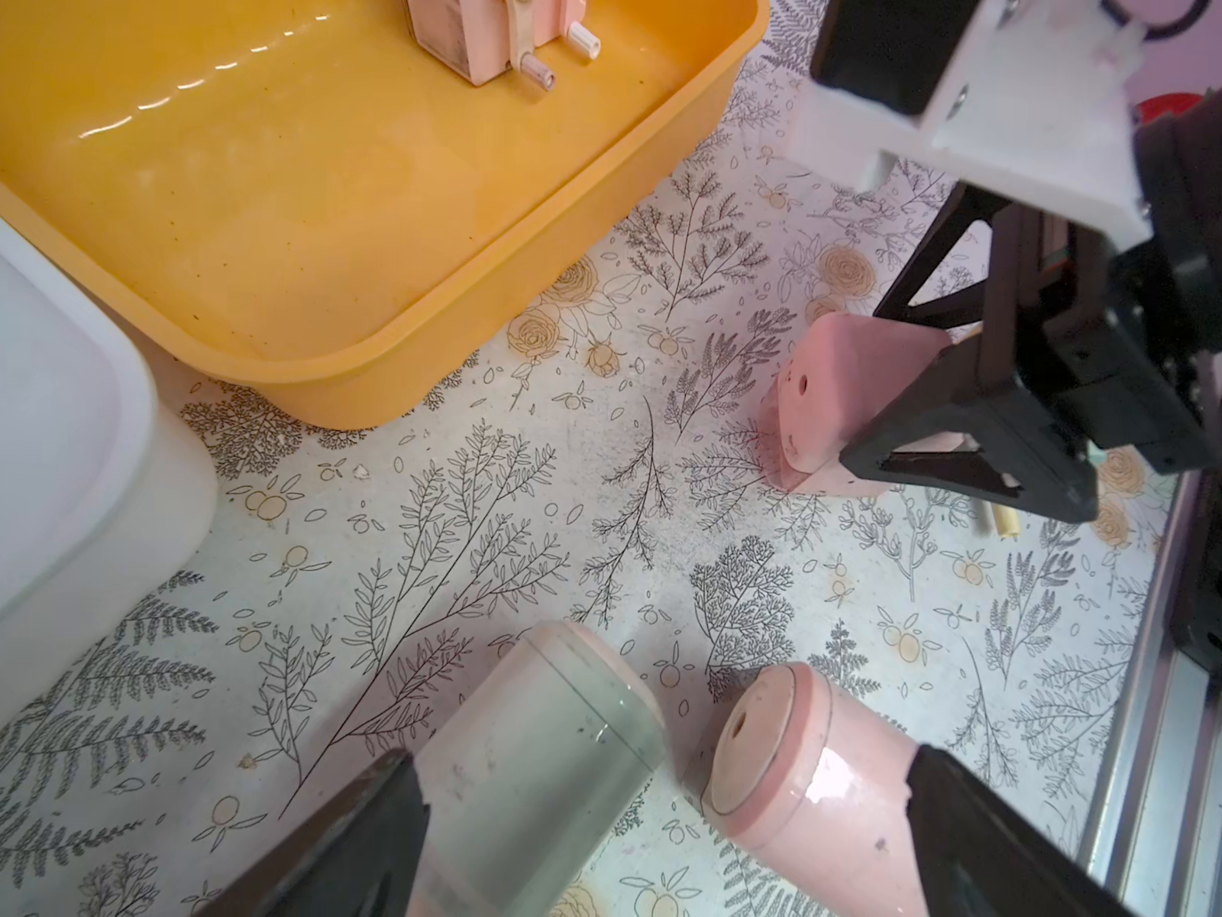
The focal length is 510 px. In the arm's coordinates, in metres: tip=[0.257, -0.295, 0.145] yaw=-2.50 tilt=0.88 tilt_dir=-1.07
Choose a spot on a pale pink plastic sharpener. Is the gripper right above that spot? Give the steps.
Pale pink plastic sharpener: at (806, 797)
Going straight down, the gripper lands at: (647, 744)
Offset right in the picture ≈ 0.043 m
Offset up in the picture ≈ -0.013 m
Picture right, in the arm's axes = (cos(yaw), sin(yaw)) = (cos(-2.50), sin(-2.50)) = (-0.801, -0.598)
Picture up, in the arm's axes = (-sin(yaw), cos(yaw)) = (0.598, -0.801)
Move = offset right · picture right + offset up · picture up = 0.043 · (-0.801, -0.598) + (-0.013) · (0.598, -0.801) = (-0.042, -0.015) m
Goal = tip + move = (0.257, -0.295) + (-0.042, -0.015) = (0.215, -0.310) m
Length of the move = √((-0.042)² + (-0.015)²) = 0.045 m
Lined up (within 0.02 m)? 0.045 ≥ 0.02, so no
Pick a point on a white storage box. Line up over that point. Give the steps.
White storage box: at (88, 485)
Going straight down, the gripper lands at: (647, 744)
Offset right in the picture ≈ -0.166 m
Offset up in the picture ≈ 0.065 m
Picture right, in the arm's axes = (cos(yaw), sin(yaw)) = (cos(-2.50), sin(-2.50)) = (-0.801, -0.598)
Picture up, in the arm's axes = (-sin(yaw), cos(yaw)) = (0.598, -0.801)
Move = offset right · picture right + offset up · picture up = -0.166 · (-0.801, -0.598) + 0.065 · (0.598, -0.801) = (0.172, 0.047) m
Goal = tip + move = (0.257, -0.295) + (0.172, 0.047) = (0.429, -0.248) m
Length of the move = √(0.172² + 0.047²) = 0.178 m
Lined up already (within 0.02 m)? 0.178 ≥ 0.02, so no
